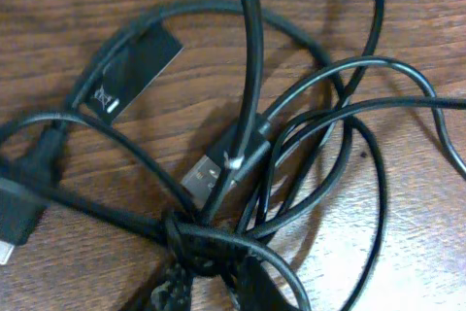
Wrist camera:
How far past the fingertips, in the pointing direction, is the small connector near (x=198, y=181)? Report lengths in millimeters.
22

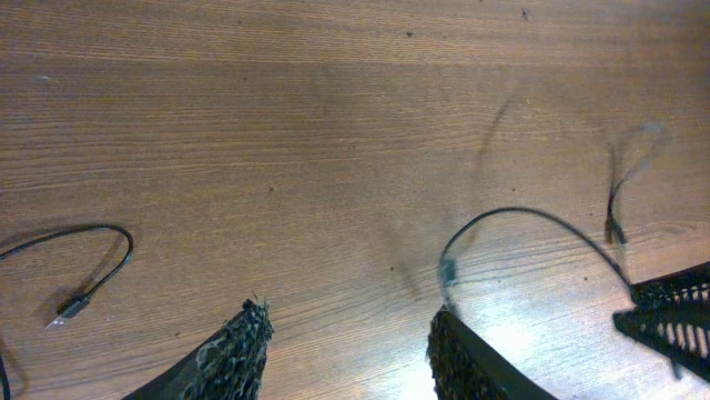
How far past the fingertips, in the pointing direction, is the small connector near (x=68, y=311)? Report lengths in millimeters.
145

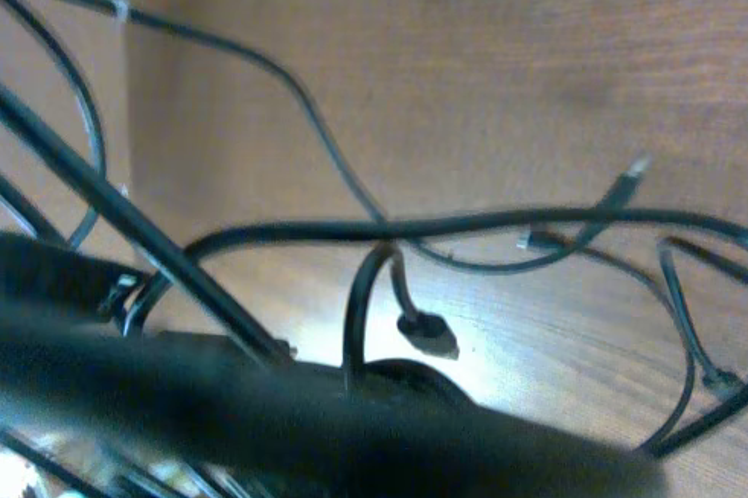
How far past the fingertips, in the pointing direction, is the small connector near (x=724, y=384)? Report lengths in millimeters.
125

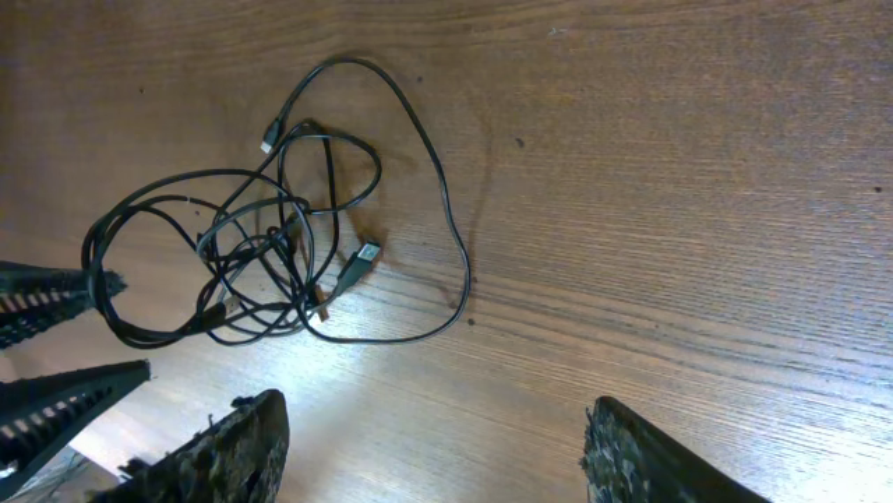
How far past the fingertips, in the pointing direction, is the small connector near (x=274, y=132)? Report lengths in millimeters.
266

